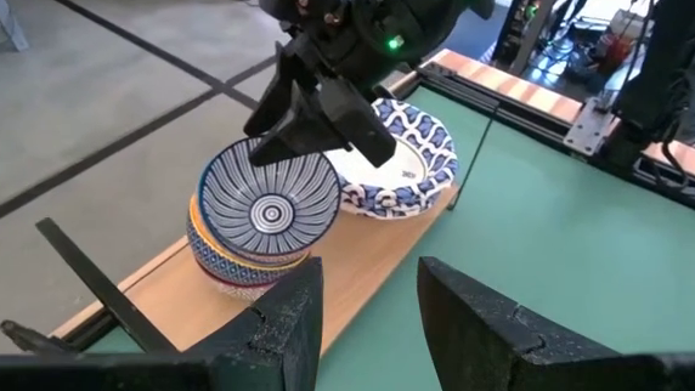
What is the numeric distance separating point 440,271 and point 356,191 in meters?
0.338

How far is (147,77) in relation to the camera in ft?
7.602

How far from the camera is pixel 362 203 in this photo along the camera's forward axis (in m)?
0.443

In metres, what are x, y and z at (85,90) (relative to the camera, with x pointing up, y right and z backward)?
(0.593, -1.477, -2.171)

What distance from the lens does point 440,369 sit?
90 mm

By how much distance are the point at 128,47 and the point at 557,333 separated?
3.044 meters

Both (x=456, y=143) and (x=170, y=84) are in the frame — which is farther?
(x=170, y=84)

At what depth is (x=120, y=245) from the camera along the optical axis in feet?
4.806

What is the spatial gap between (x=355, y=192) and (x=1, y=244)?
165.6cm

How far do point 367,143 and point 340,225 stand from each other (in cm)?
26.0

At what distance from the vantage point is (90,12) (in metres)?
2.868

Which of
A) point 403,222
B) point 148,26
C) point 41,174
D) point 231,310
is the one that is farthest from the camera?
point 148,26

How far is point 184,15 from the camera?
2.952 meters

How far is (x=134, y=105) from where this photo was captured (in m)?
2.110

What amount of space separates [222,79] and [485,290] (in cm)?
251.5

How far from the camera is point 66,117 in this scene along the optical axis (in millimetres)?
1993

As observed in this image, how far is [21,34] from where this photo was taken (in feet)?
8.015

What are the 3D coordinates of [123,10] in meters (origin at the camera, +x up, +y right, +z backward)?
(1.397, -1.691, -2.928)

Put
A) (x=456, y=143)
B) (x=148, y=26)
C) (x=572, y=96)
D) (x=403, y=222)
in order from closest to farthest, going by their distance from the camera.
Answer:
1. (x=403, y=222)
2. (x=456, y=143)
3. (x=572, y=96)
4. (x=148, y=26)

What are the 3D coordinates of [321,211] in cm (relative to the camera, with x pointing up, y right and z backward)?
(-1.5, -2.4, -36.0)

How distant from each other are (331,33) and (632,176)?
0.623m

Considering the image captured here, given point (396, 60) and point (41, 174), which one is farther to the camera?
point (41, 174)

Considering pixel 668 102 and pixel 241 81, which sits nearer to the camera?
pixel 668 102
